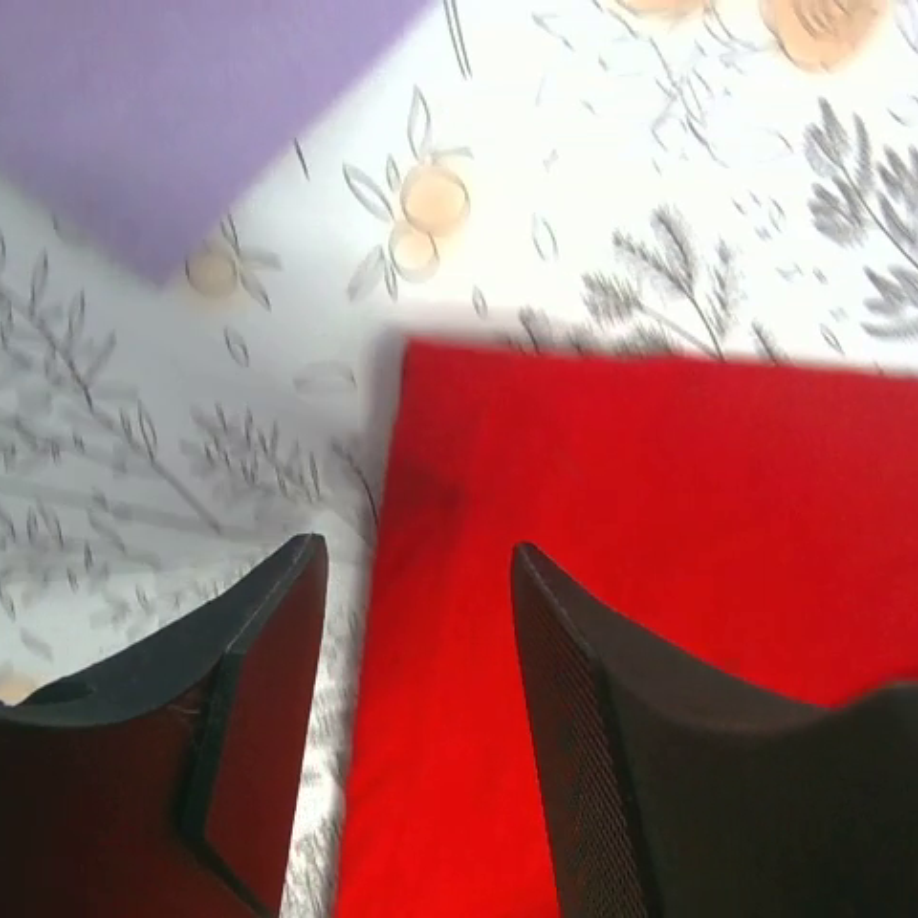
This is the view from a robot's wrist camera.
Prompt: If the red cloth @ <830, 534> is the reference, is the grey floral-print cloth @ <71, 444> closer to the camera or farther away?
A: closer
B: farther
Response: A

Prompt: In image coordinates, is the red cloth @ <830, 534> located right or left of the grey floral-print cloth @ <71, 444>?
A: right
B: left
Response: A

